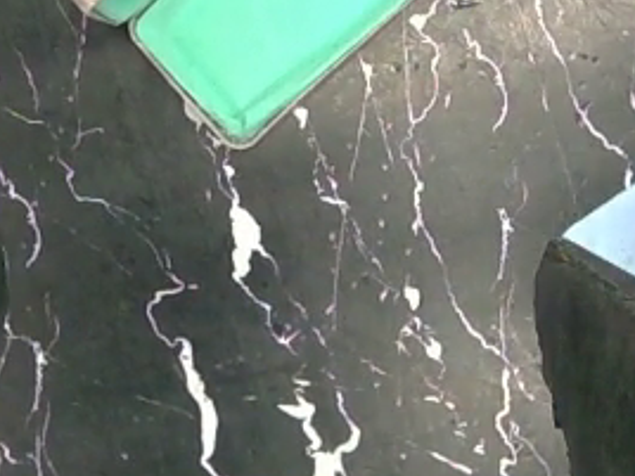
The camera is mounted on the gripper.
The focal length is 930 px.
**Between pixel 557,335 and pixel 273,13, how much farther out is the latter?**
0.21 m

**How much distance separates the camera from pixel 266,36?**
0.35 m

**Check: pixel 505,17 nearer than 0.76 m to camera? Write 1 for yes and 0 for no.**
1

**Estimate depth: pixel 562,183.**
0.36 m

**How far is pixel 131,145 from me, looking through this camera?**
0.36 m

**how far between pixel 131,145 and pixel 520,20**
0.16 m

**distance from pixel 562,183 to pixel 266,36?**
0.13 m

